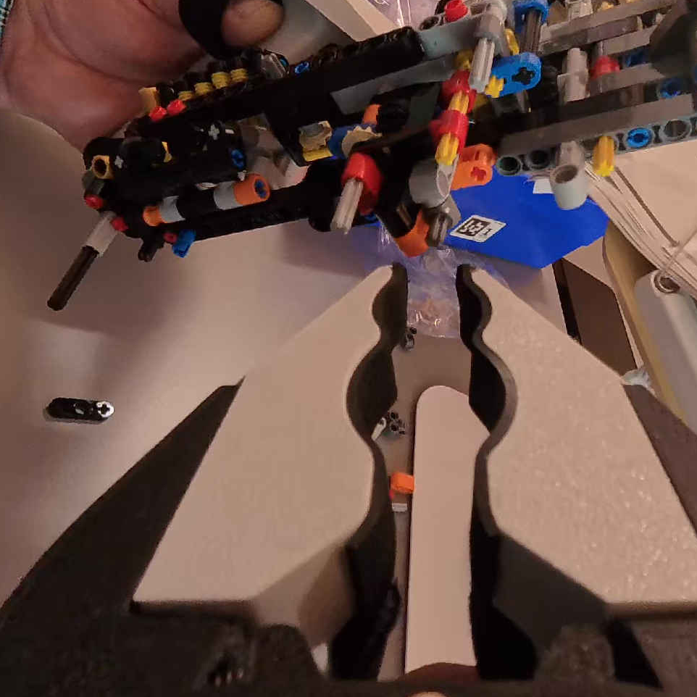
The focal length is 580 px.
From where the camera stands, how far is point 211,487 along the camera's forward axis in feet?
0.26

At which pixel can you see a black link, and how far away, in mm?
(79, 408), 266 mm

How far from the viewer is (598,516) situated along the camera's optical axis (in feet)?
0.23

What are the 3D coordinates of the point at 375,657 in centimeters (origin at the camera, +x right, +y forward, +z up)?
(1.7, 28.2, -14.6)

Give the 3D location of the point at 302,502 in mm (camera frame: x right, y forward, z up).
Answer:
(-5, 77, -20)

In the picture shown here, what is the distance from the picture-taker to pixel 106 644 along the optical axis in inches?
2.55

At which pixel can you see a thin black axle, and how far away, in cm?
(73, 280), 25.7 cm

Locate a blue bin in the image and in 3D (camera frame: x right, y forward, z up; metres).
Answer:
(529,227), at (0.159, 0.476, 0.103)

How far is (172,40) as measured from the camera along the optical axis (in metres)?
0.24

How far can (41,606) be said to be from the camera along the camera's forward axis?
0.227ft

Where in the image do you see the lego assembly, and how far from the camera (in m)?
(416,114), 0.150 m

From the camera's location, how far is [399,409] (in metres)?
0.37

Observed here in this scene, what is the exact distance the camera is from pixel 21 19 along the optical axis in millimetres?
253

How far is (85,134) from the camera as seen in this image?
27.2 centimetres
